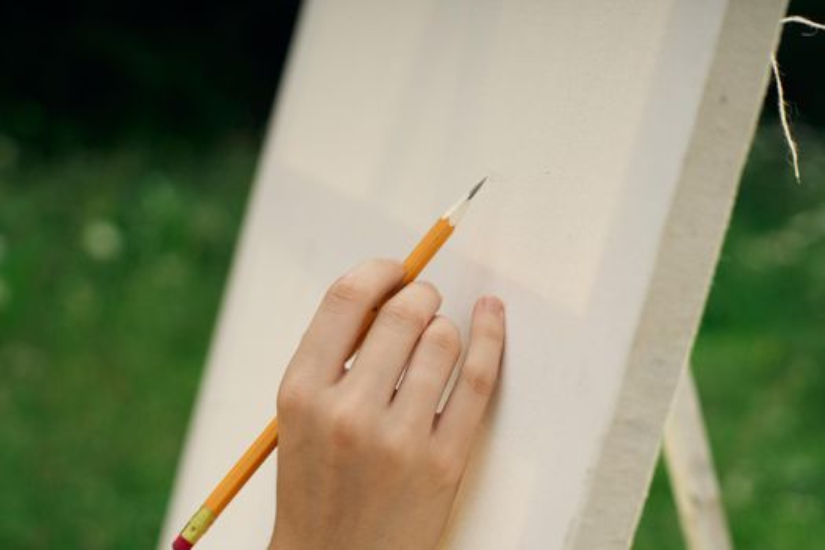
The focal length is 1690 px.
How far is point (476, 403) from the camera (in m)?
0.595
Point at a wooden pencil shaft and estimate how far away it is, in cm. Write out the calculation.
Pixel: (272, 428)
Opposite edges: (187, 538), (448, 220)
Size in the image = sqrt((448 - 187)**2 + (538 - 220)**2) = 411 px
True size ~ 15.5 cm
Distance from the camera = focal length * true size / size in the image = 1690 * 15.5 / 411 = 63.7 cm
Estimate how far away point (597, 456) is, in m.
0.537
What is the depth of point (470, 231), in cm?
63.5
